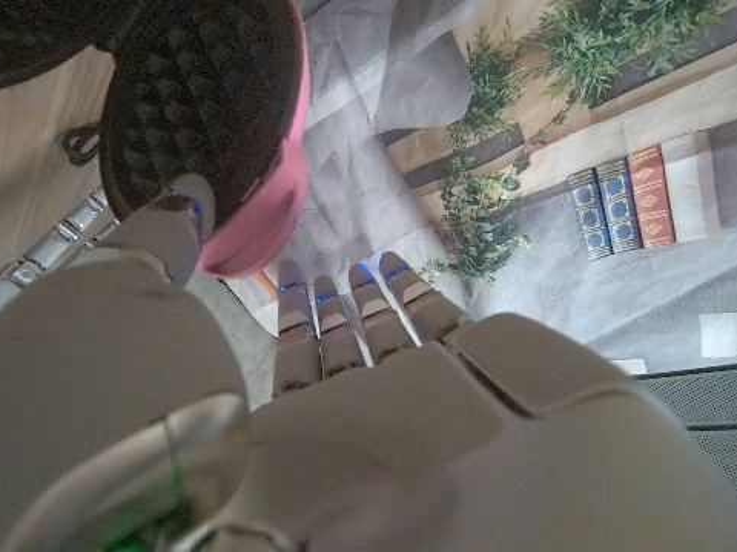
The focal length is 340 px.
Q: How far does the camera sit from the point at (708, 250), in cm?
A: The depth is 51.5cm.
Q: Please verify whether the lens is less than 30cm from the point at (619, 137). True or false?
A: false
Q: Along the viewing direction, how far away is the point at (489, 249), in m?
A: 0.594m from the camera.
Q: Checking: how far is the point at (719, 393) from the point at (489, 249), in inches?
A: Roughly 46.2in in a straight line.
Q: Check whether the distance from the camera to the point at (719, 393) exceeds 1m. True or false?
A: true
